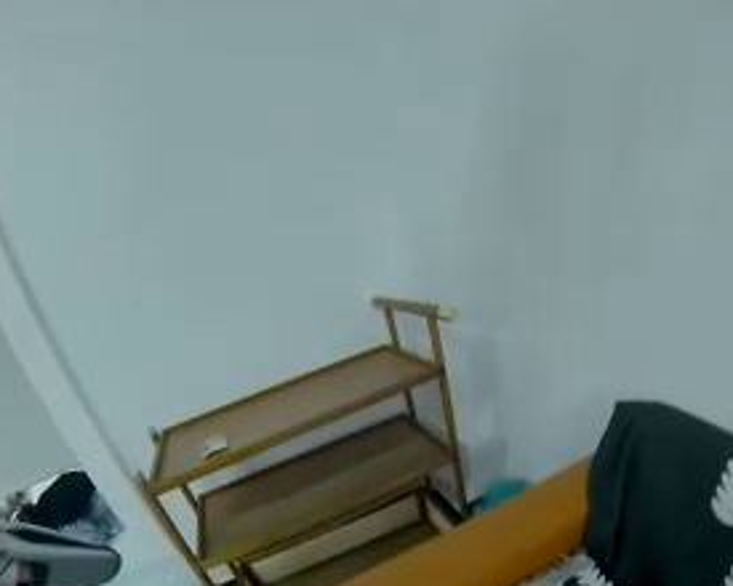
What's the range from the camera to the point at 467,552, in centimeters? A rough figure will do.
Approx. 50 centimeters.

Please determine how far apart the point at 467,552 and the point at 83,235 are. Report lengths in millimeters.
Approx. 1034 millimeters.

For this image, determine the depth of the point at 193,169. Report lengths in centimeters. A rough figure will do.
Approx. 94 centimeters.

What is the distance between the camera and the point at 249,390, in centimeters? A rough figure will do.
Approx. 102 centimeters.

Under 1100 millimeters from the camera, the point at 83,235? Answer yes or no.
Yes.

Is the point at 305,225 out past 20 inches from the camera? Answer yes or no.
Yes.

